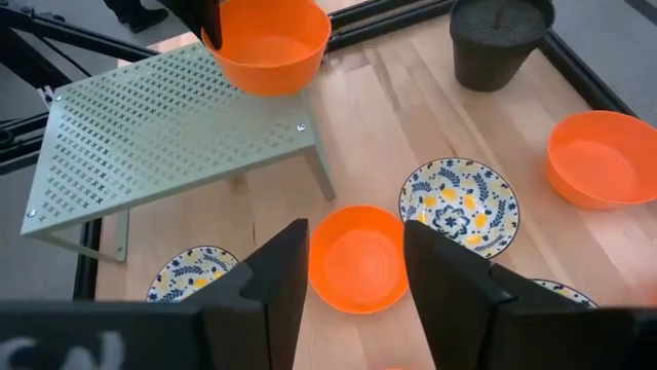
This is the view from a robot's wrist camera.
The distance between the lens and the surface at (492,296) is 0.062 meters.
In the depth comparison of the surface at (67,72) and the flowered bowl seen at (458,206), the closer one is the flowered bowl seen at (458,206).
Looking through the camera, the surface at (545,239) is about 0.380 meters away.
